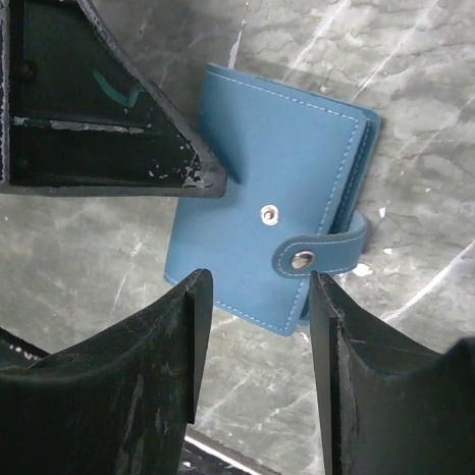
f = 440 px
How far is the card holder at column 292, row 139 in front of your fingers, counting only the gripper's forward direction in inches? 2.4 inches
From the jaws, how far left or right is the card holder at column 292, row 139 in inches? 0.5 inches right
